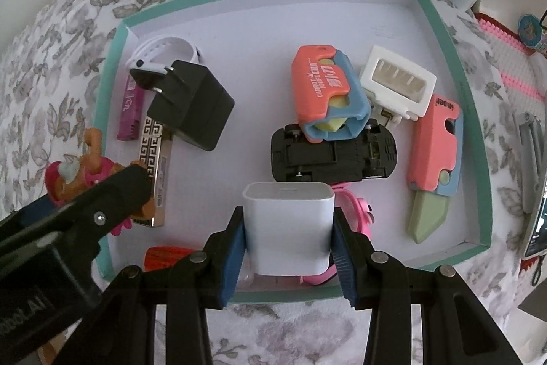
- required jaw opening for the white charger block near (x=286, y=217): 4cm
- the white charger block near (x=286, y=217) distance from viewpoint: 10cm
